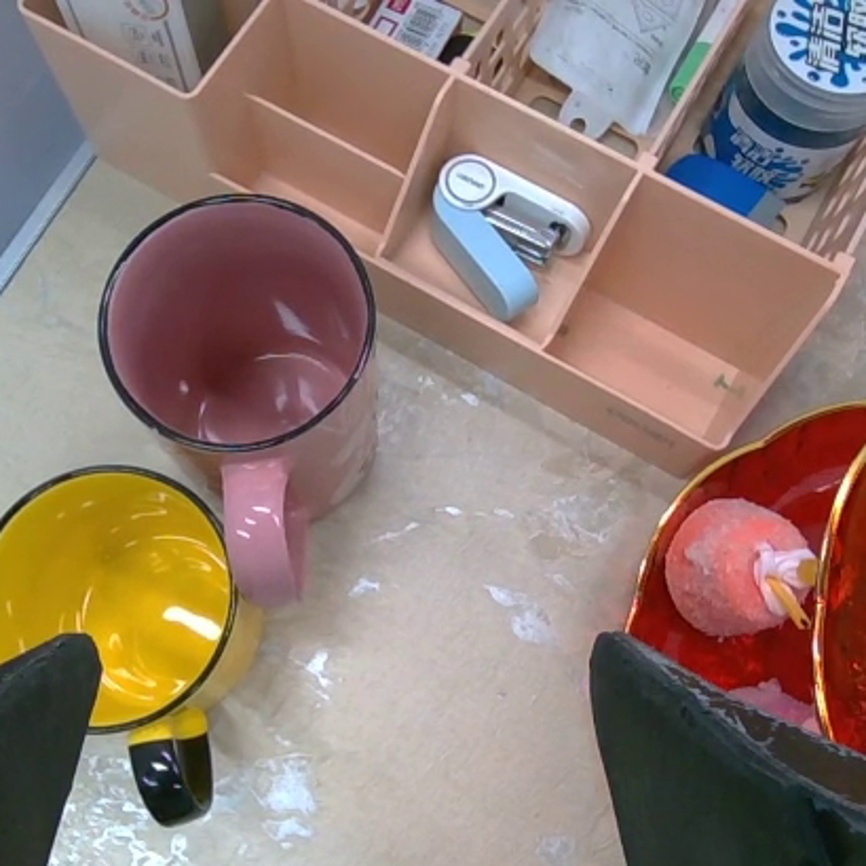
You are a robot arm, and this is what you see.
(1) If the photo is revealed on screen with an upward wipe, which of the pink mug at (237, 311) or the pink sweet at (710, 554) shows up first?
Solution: The pink sweet
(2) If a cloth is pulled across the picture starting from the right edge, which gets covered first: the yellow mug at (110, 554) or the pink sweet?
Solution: The pink sweet
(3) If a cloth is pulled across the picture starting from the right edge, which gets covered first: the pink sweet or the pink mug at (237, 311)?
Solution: The pink sweet
